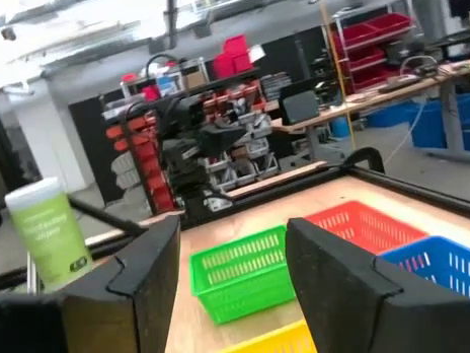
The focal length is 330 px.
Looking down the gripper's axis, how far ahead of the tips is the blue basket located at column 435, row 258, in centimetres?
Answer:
18.9cm
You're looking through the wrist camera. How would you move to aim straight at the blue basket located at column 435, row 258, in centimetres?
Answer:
right: 23.2cm, down: 14.4cm
